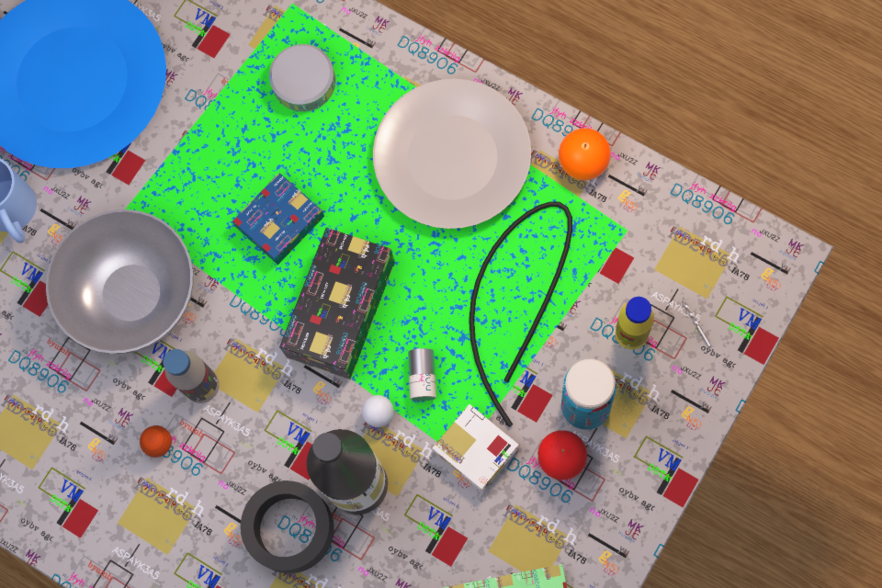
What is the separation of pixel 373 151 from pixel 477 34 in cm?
91.4

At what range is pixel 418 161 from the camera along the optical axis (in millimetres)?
2020

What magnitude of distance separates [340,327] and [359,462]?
0.807 feet

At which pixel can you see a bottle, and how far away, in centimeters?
[634, 322], 183.7 centimeters

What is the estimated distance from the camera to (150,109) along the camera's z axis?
6.724ft

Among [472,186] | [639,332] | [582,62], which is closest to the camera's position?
[639,332]

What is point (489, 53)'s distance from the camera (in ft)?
9.35

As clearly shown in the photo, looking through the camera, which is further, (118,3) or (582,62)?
(582,62)

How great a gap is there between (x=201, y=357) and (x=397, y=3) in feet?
3.70

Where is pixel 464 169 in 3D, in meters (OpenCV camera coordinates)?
(0.031, -0.162, 2.014)

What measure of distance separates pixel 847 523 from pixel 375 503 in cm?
105.9

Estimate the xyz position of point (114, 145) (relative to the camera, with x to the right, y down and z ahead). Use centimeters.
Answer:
(-43.1, -19.6, 204.0)

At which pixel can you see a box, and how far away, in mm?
(475,447), 1900 mm

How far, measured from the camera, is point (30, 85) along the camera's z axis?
2.08 m

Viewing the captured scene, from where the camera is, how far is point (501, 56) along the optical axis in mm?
2847

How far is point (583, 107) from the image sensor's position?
2813 millimetres

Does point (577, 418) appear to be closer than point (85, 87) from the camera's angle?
Yes

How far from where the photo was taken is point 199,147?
204.6 cm

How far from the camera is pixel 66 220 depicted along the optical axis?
6.666 feet
